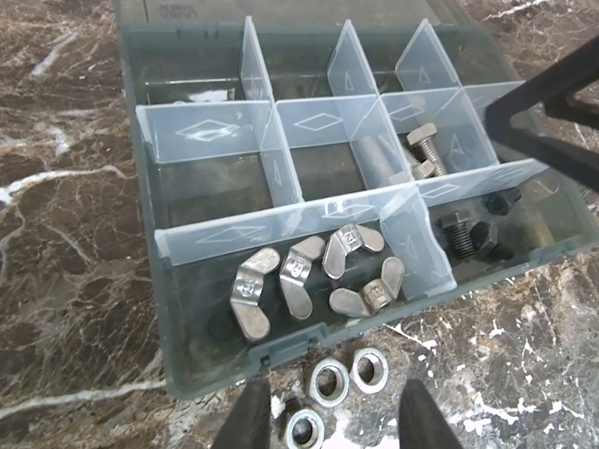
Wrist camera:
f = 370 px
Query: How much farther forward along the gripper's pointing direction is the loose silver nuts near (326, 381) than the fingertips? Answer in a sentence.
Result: That'd be 3.4 inches.
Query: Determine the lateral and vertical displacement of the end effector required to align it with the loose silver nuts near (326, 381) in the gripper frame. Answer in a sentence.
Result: It's 0.1 inches left and 4.1 inches down.
